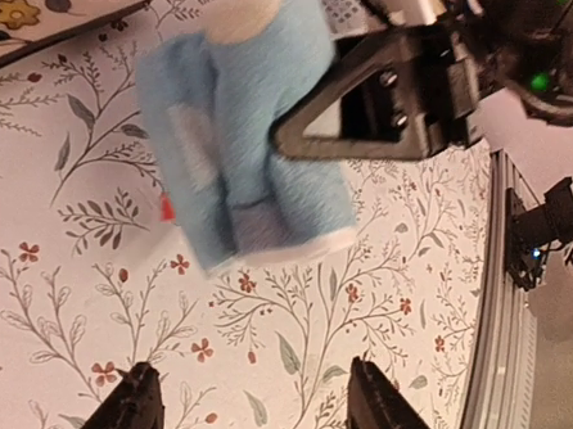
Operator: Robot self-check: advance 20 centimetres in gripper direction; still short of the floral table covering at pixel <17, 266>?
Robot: No
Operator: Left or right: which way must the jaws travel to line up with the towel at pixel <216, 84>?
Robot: Left
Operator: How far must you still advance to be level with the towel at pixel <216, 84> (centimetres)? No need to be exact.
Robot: 13 centimetres
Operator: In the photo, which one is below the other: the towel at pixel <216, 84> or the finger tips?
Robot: The finger tips
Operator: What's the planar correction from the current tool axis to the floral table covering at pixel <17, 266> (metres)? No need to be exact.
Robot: 0.12 metres left, 0.05 metres down
